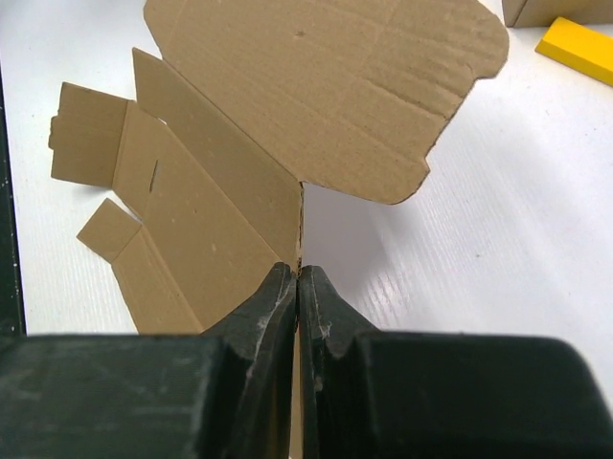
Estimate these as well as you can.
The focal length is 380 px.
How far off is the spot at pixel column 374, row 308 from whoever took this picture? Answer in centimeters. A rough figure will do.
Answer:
29
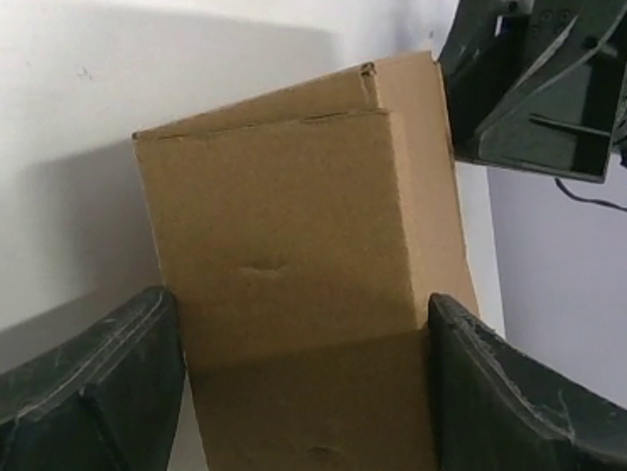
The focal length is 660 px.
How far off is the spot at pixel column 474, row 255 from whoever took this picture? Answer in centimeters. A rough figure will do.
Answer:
54
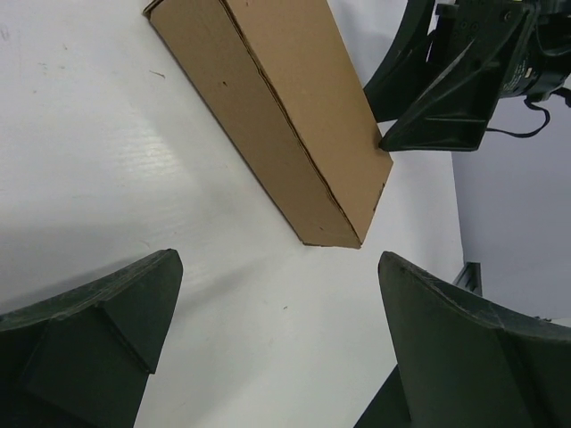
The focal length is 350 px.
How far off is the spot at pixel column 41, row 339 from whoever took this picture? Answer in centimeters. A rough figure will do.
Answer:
7
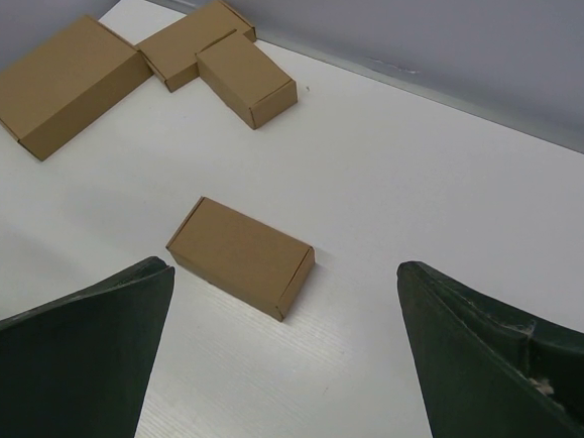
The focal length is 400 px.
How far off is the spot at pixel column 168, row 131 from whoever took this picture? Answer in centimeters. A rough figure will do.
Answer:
70
